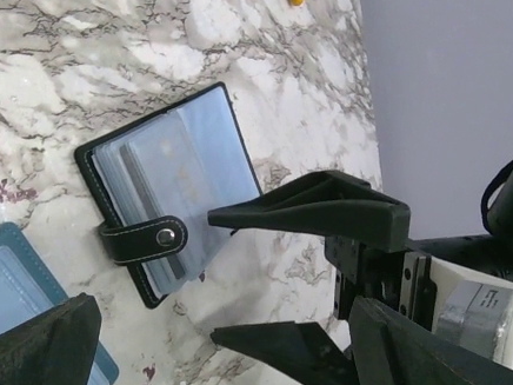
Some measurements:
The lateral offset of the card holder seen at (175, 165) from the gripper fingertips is 4 centimeters to the left.
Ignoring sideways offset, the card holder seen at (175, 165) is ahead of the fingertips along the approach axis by 14 centimeters.
